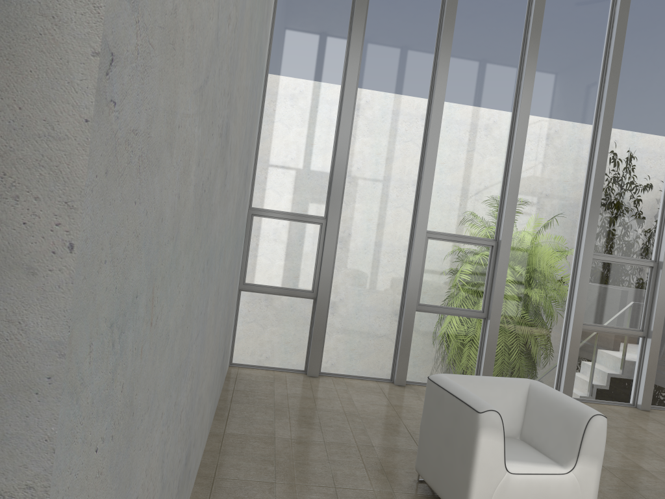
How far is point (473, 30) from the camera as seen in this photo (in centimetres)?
597

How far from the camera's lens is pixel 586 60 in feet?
20.0

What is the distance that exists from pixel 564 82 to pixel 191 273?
5382 millimetres

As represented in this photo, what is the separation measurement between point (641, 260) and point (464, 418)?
13.8 feet

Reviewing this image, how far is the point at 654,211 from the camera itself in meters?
6.27

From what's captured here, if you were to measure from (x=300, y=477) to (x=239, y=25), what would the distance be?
8.44 feet

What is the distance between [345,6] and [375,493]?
458 cm

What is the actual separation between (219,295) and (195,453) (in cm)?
88

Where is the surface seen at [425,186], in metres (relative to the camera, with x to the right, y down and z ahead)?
(0.95, -0.65, 5.88)

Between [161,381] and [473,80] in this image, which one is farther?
[473,80]

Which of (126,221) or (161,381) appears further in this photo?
(161,381)

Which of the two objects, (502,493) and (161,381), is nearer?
(161,381)

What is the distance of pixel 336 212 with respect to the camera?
19.0 feet

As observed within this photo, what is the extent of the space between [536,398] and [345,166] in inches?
120

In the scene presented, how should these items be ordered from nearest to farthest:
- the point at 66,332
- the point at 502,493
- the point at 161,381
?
the point at 66,332, the point at 161,381, the point at 502,493

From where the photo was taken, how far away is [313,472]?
360cm

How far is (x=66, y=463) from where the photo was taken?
830mm

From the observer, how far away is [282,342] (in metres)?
5.93

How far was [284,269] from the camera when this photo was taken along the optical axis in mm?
5890

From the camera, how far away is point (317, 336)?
5.85 m

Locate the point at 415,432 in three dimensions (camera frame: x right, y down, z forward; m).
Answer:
(0.66, 1.46, 4.59)

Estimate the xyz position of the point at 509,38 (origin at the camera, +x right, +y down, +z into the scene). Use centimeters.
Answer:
(185, -220, 601)

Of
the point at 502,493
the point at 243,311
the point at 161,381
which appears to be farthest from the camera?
the point at 243,311
